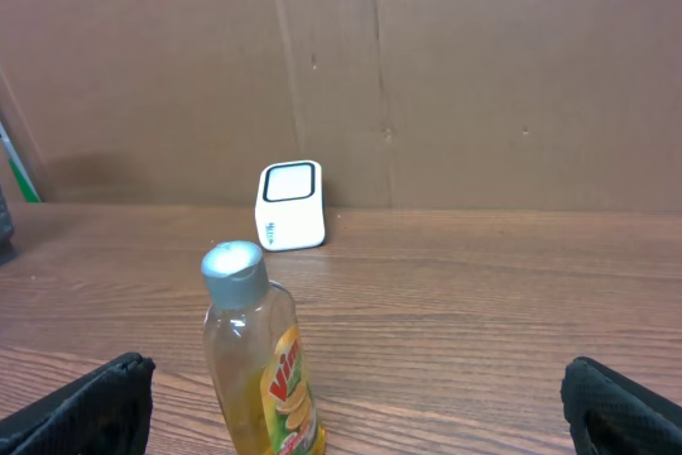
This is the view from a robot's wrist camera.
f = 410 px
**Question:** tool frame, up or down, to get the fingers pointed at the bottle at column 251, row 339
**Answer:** down

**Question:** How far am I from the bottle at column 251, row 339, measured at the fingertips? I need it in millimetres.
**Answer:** 134

